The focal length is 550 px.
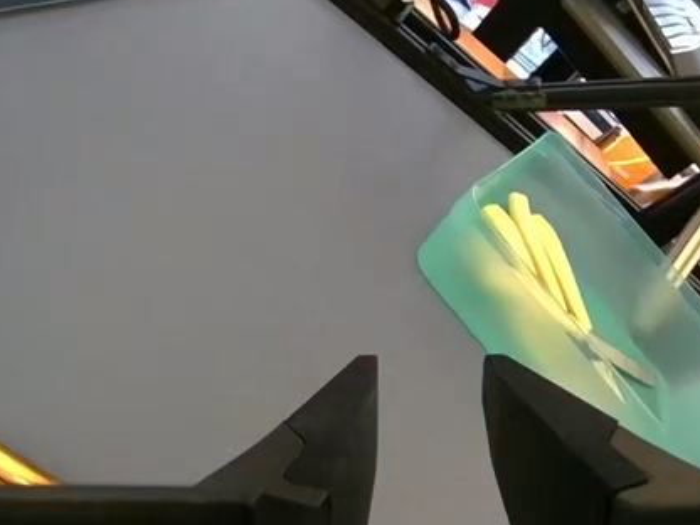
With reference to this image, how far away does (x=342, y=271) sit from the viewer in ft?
1.099

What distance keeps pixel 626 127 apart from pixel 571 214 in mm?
398

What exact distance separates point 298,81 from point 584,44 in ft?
1.851

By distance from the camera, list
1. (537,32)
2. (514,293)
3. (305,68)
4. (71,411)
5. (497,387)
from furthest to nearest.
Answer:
(537,32) → (305,68) → (514,293) → (71,411) → (497,387)

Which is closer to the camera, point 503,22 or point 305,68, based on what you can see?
point 305,68

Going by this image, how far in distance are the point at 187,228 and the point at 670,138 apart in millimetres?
716

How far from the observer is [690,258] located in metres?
0.502

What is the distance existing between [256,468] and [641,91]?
52.4cm

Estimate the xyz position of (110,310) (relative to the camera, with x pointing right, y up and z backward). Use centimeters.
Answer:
(-10.7, -2.2, -24.8)

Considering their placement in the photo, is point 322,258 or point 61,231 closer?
point 61,231

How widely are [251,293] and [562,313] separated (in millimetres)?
180

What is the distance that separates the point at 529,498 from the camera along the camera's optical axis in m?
0.079

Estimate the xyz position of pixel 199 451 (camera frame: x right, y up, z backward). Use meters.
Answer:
(-0.065, -0.082, -0.236)

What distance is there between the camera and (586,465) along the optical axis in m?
0.062

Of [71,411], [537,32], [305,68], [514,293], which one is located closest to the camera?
[71,411]

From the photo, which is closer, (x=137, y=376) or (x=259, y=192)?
(x=137, y=376)

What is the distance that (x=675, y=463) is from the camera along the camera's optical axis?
0.204 ft

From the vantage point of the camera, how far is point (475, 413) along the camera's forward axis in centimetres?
33.3

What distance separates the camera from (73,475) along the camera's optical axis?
8.15 inches

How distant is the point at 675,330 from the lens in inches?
18.11

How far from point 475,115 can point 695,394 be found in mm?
319

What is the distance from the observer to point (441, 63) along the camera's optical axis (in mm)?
516

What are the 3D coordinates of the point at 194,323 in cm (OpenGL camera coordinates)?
(-7.5, -3.0, -26.6)
